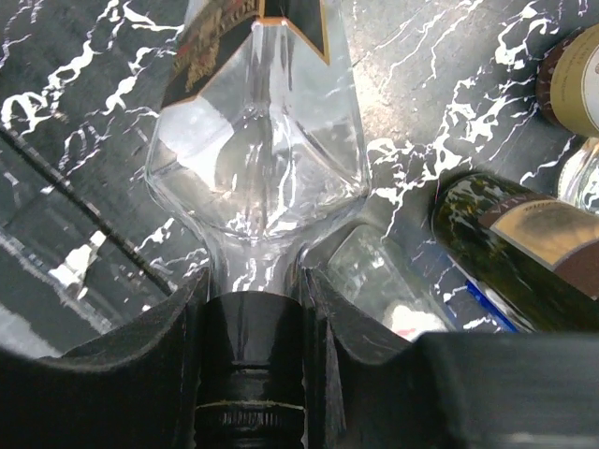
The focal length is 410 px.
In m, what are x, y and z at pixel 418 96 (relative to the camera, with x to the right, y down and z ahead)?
(0.088, -0.095, 0.306)

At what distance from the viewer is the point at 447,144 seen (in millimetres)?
320

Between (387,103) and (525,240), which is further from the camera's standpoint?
(387,103)

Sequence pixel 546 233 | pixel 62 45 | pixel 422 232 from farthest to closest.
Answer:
pixel 422 232 > pixel 62 45 > pixel 546 233

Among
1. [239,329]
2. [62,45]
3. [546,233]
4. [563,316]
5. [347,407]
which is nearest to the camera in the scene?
[347,407]

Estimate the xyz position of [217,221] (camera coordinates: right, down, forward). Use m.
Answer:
(-0.027, -0.001, 0.131)

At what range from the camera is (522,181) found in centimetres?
33.4

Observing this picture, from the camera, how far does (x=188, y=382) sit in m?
0.10

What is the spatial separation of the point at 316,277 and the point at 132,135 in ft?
0.77

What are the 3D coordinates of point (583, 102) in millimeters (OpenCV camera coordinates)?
(177, -76, 260)

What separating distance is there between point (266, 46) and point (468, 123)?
0.767 ft

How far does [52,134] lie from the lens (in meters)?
0.30

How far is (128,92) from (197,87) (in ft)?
0.62

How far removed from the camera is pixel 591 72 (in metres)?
0.25

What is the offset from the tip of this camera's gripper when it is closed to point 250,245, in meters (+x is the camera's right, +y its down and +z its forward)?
(-0.001, -0.012, -0.019)

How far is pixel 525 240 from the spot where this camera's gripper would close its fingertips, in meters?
0.15

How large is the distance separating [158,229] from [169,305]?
0.24 meters

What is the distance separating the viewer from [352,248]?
344mm

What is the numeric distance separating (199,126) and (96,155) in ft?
0.70

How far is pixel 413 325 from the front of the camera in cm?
35.7

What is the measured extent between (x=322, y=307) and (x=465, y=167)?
0.27m

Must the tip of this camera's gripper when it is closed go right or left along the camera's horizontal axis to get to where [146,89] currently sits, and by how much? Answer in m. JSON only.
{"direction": "left", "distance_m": 0.097}

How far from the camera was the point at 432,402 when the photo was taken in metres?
0.04

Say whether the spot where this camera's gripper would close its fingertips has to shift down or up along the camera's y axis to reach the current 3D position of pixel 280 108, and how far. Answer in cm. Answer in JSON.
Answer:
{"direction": "up", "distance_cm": 5.7}

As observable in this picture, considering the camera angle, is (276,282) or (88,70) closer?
(276,282)

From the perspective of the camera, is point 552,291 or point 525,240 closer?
point 552,291

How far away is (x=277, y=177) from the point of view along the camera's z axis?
13.1 centimetres
